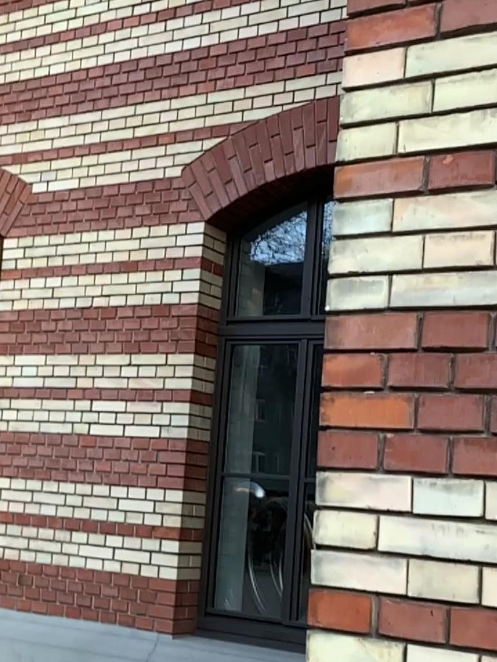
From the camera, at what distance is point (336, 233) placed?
83.9 inches

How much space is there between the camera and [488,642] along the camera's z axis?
186cm

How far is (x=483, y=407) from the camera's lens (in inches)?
76.4

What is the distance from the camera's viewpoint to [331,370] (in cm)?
210

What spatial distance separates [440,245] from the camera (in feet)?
6.65

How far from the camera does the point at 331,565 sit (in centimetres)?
203

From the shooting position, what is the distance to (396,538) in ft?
6.49

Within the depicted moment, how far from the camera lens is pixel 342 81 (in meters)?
2.22

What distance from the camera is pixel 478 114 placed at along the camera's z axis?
6.67 ft
